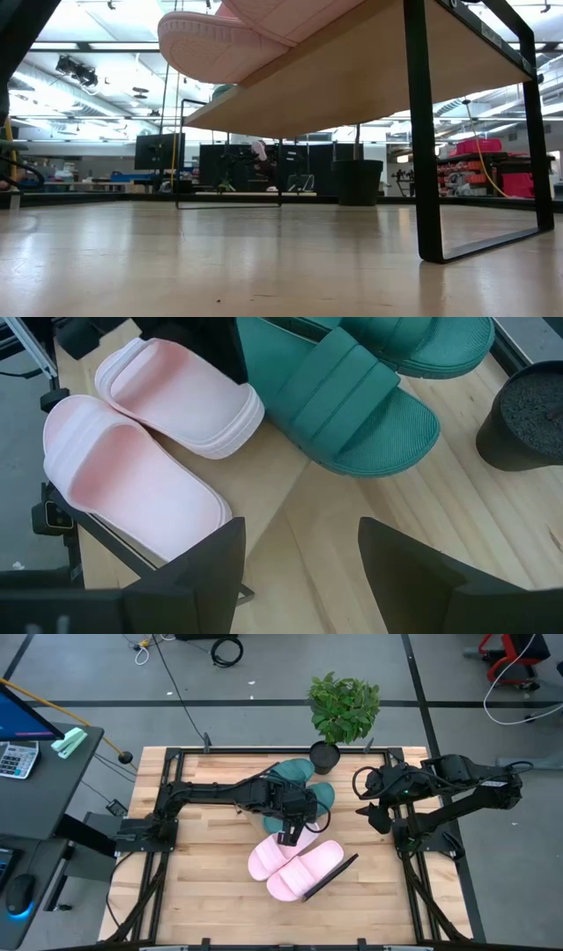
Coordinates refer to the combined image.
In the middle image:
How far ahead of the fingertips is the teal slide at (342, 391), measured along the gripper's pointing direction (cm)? 15.5 cm.
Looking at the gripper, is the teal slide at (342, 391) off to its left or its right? Right.
